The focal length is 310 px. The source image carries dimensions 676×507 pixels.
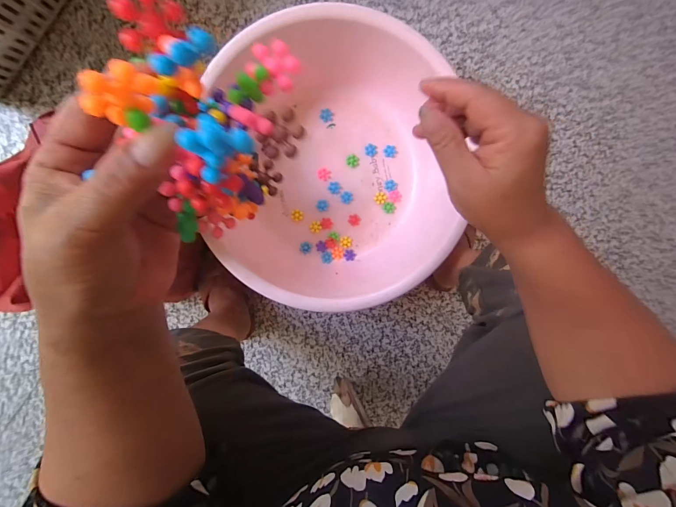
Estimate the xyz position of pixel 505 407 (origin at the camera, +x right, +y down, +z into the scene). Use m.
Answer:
(0.189, 0.174, 0.354)

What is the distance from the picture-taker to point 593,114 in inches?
28.43

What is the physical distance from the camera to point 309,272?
27.04 inches

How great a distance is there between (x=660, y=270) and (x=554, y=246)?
845 mm

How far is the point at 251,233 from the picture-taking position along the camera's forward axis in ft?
2.156

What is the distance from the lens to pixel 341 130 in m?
0.678

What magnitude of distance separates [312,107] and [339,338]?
1.722 feet

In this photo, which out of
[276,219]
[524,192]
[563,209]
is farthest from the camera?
[563,209]

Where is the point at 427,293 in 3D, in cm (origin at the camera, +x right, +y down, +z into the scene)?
(21.1, 9.3, 73.8)

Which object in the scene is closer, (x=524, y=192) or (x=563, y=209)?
(x=524, y=192)

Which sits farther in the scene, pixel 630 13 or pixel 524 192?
pixel 630 13

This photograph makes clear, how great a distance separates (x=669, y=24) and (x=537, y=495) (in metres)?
1.032

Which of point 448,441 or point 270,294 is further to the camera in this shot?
point 270,294

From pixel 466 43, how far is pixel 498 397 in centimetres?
70.5

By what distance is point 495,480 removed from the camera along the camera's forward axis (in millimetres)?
249

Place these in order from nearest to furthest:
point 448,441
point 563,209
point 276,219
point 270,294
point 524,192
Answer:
point 524,192 < point 448,441 < point 270,294 < point 276,219 < point 563,209

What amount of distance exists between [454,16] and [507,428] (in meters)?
0.773

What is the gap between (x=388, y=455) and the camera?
1.163ft

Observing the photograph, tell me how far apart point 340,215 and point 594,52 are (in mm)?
677

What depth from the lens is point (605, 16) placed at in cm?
69.9

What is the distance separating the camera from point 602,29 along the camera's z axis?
2.303ft

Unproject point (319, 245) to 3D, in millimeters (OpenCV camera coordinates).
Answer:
(-43, -17, 702)

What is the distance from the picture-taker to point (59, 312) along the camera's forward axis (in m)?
0.147
